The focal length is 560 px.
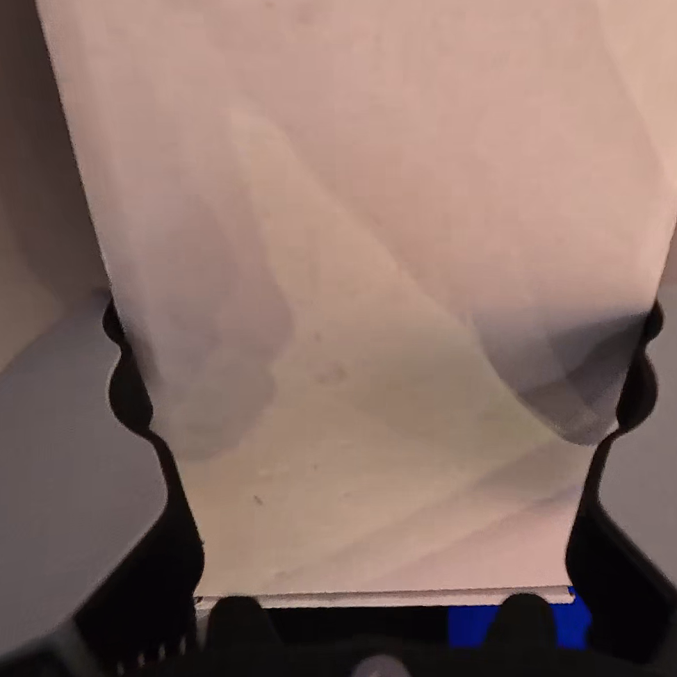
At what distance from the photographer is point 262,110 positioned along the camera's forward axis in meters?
0.089

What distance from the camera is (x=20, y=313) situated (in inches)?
6.83

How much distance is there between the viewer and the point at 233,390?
0.392ft

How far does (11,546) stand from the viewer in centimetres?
7.3

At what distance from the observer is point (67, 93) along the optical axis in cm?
8.9

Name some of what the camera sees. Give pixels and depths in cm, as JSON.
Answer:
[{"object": "closed white mailer box", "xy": [386, 213], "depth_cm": 9.7}]

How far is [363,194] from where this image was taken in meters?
0.095

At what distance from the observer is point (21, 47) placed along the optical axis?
0.133 metres

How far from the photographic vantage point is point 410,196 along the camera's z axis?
3.74 inches
